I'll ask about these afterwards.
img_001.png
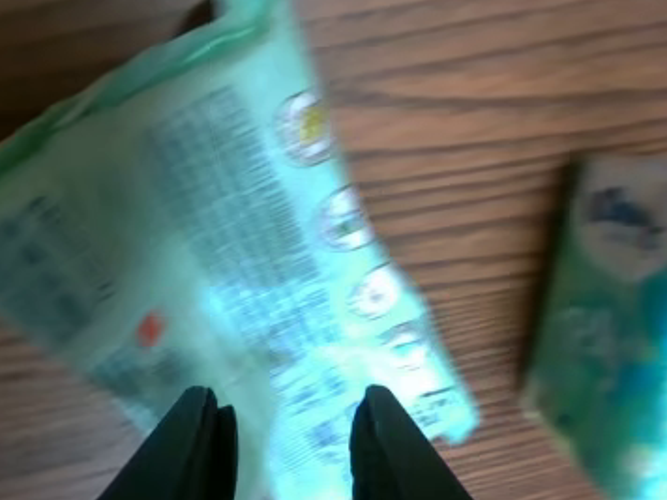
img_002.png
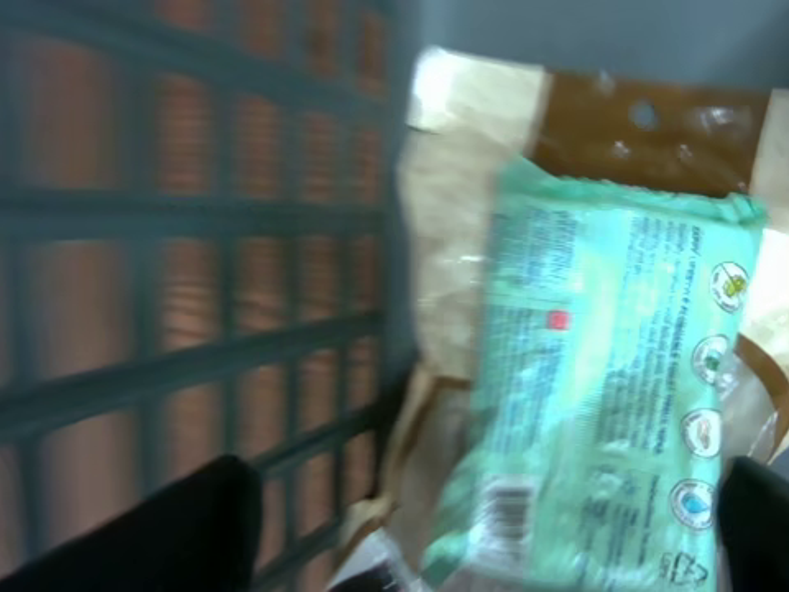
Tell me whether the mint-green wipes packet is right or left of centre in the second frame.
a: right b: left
a
